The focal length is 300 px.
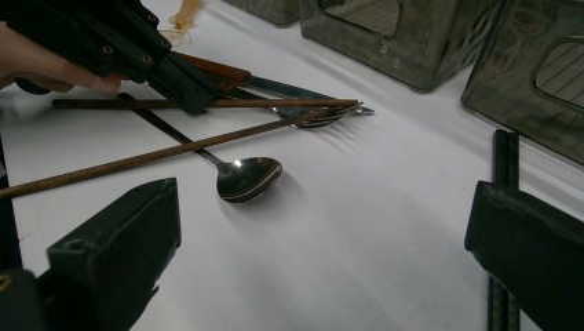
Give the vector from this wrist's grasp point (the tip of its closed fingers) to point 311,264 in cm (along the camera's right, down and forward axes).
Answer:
(0.1, 4.0, 3.4)

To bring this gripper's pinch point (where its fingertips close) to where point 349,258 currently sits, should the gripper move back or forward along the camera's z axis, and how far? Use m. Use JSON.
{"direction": "forward", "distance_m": 0.034}

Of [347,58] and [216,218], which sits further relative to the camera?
[347,58]

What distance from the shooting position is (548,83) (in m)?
0.176

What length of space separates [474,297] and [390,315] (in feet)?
0.125

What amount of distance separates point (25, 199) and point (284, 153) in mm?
170

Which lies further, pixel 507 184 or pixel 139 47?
pixel 139 47

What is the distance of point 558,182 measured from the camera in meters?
0.164

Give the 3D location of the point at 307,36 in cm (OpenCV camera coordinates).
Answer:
(1.7, -12.8, 29.4)

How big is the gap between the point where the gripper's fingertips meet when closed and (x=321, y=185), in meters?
0.066

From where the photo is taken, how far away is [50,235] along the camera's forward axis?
17.2 centimetres

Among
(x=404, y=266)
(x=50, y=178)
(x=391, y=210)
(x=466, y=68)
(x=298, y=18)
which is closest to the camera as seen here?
(x=404, y=266)

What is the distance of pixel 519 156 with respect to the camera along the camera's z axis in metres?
0.178

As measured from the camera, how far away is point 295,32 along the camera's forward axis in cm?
30.8

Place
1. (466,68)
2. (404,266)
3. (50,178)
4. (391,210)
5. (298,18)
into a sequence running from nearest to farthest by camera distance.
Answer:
1. (404,266)
2. (391,210)
3. (50,178)
4. (466,68)
5. (298,18)

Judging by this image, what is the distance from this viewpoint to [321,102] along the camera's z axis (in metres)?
0.220

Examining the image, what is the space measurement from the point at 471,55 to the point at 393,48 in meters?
0.066

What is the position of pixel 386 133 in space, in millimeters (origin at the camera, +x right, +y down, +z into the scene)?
(64, -23, 201)

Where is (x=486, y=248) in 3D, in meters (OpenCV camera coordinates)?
(0.052, 0.022, 0.079)

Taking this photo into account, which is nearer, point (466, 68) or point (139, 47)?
point (139, 47)

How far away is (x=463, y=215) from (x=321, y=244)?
0.250ft

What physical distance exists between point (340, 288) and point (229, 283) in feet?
0.174

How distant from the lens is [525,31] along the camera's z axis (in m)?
0.158

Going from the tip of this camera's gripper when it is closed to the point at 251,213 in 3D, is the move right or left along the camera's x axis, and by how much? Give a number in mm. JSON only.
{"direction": "left", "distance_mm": 31}

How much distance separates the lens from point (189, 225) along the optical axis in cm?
16.7

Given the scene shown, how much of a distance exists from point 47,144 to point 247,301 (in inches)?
8.00

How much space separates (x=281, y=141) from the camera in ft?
0.670
